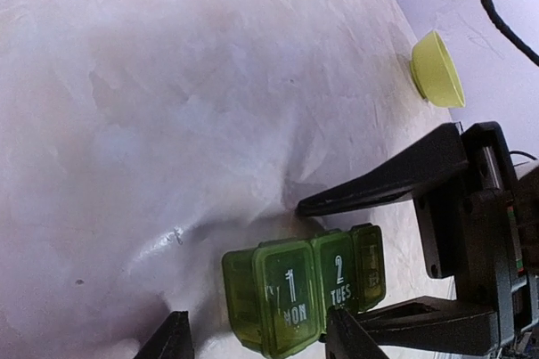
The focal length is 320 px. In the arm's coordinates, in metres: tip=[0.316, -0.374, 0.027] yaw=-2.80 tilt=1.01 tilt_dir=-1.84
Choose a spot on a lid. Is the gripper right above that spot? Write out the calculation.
Lid: pixel (284, 271)
Where the gripper would land: (256, 324)
Offset right in the picture ≈ 0.009 m
Offset up in the picture ≈ 0.018 m
Picture right, in the arm's axes = (cos(yaw), sin(yaw)) = (cos(-2.80), sin(-2.80)) = (-0.942, -0.335)
Picture up, in the arm's axes = (-sin(yaw), cos(yaw)) = (0.335, -0.942)
Move = offset right · picture right + offset up · picture up = 0.009 · (-0.942, -0.335) + 0.018 · (0.335, -0.942) = (-0.002, -0.020) m
Goal = tip + move = (0.316, -0.374) + (-0.002, -0.020) = (0.314, -0.394) m
Length of the move = √((-0.002)² + (-0.020)²) = 0.02010 m
Lined up (within 0.02 m)? 0.02010 ≥ 0.02, so no
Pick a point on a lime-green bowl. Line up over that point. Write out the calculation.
Lime-green bowl: pixel (435, 75)
Where the gripper would land: (256, 324)
Offset right in the picture ≈ 0.288 m
Offset up in the picture ≈ 0.229 m
Picture right, in the arm's axes = (cos(yaw), sin(yaw)) = (cos(-2.80), sin(-2.80)) = (-0.942, -0.335)
Picture up, in the arm's axes = (-sin(yaw), cos(yaw)) = (0.335, -0.942)
Move = offset right · picture right + offset up · picture up = 0.288 · (-0.942, -0.335) + 0.229 · (0.335, -0.942) = (-0.195, -0.312) m
Goal = tip + move = (0.316, -0.374) + (-0.195, -0.312) = (0.121, -0.686) m
Length of the move = √((-0.195)² + (-0.312)²) = 0.368 m
Lined up to begin with (within 0.02 m)? 0.368 ≥ 0.02, so no
